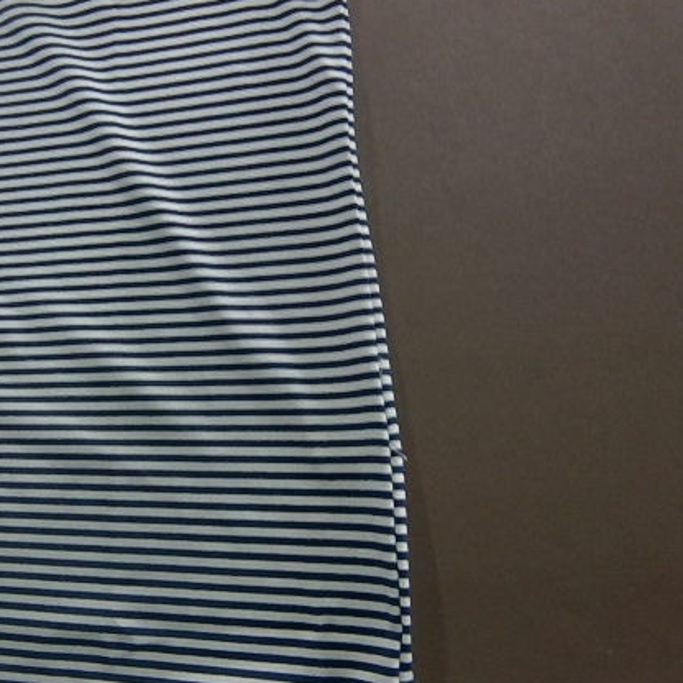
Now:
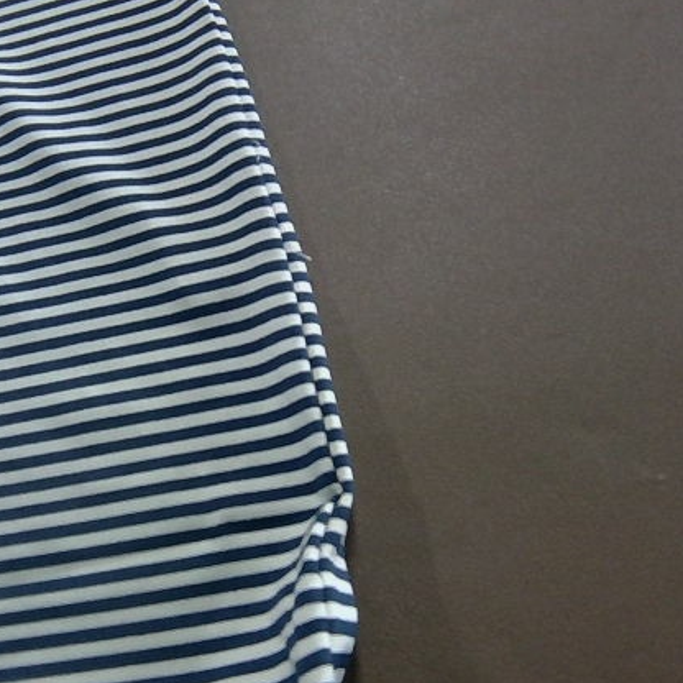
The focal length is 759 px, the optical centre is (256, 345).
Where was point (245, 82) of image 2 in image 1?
[378, 295]
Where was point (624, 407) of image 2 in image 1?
[598, 601]
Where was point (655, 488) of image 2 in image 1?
[605, 657]
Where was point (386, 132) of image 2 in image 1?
[476, 358]
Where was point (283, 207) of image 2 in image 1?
[393, 408]
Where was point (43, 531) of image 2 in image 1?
[213, 602]
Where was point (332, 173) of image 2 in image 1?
[432, 383]
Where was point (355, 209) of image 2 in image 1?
[444, 416]
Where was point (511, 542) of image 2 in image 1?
[506, 672]
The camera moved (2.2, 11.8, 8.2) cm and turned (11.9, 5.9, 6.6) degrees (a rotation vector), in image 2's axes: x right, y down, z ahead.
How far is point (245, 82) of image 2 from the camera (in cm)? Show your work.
Match in image 1: (378, 295)
Lens distortion: small
With the camera's turn undone = (378, 295) rotated by (-11.9, -5.9, -6.6) degrees = (302, 444)
Disparity in y = 444 - 82 = 362 px
Pixels from centre = 444 - 345 = 99 px
Depth = (focal length * move down - pixels from centre * move ahead) / disparity = (759 * 11.8 - 99 * 8.2) / 362 = (8956.2 - 811.8) / 362 = 8144.4 / 362 = 22.5 cm
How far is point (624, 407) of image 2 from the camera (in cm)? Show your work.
Match in image 1: (598, 601)
Lens distortion: small
With the camera's turn undone = (598, 601) rotated by (-11.9, -5.9, -6.6) degrees = (571, 736)
Disparity in y = 736 - 407 = 329 px
Pixels from centre = 736 - 345 = 391 px
Depth = (focal length * move down - pixels from centre * move ahead) / disparity = (759 * 11.8 - 391 * 8.2) / 329 = (8956.2 - 3206.2) / 329 = 5750 / 329 = 17.5 cm
